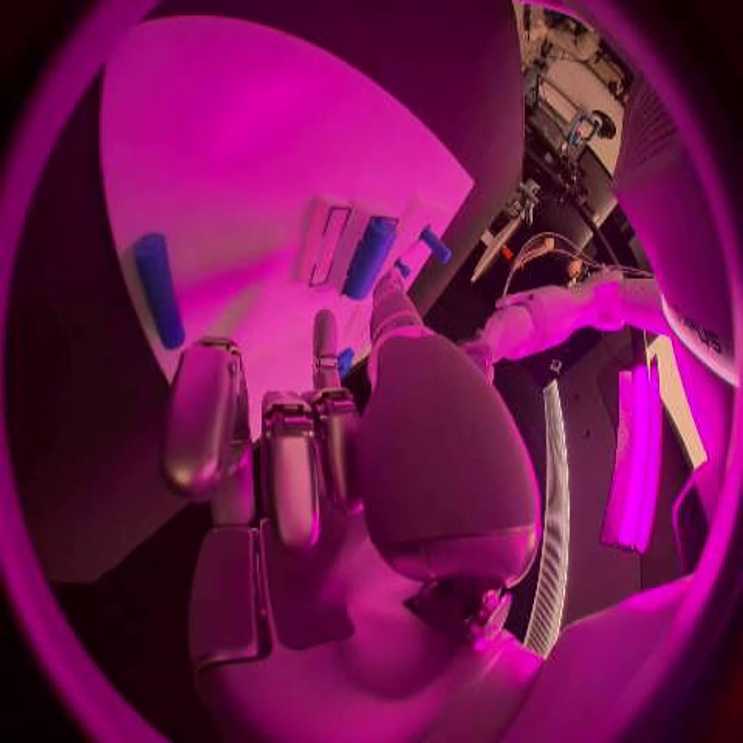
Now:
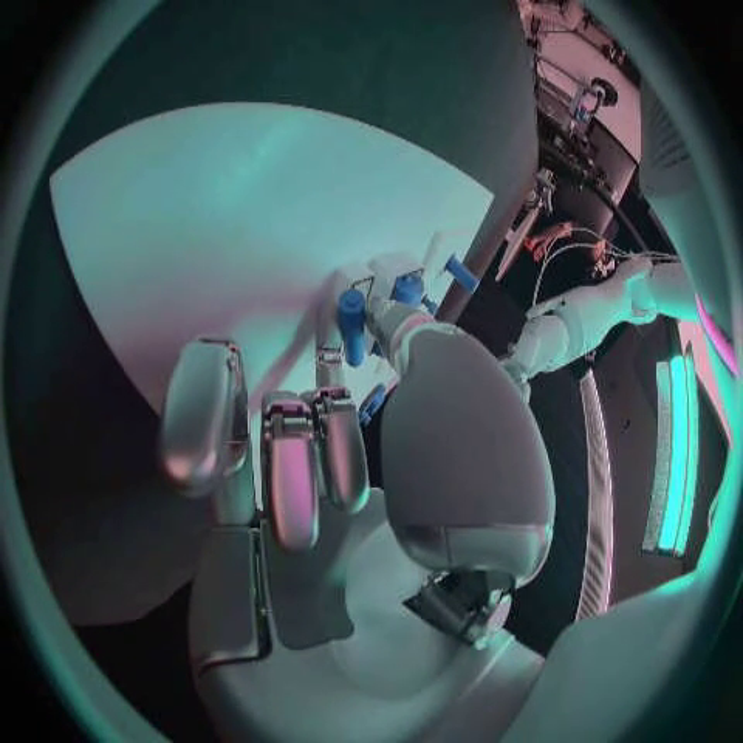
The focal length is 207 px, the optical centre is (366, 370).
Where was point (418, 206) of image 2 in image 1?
[400, 163]
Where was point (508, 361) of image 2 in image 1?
[475, 344]
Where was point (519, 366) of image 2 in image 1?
[484, 347]
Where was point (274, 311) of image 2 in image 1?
[258, 218]
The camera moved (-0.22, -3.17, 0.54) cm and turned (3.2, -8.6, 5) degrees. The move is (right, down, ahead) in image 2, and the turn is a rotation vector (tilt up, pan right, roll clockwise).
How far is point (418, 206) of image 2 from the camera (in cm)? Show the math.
Match in image 1: (400, 163)
Lens distortion: too large to triangulate
Depth by eye ≈ 13.0 cm
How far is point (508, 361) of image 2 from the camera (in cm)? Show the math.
Match in image 1: (475, 344)
Lens distortion: too large to triangulate
Depth by eye ≈ 35.2 cm
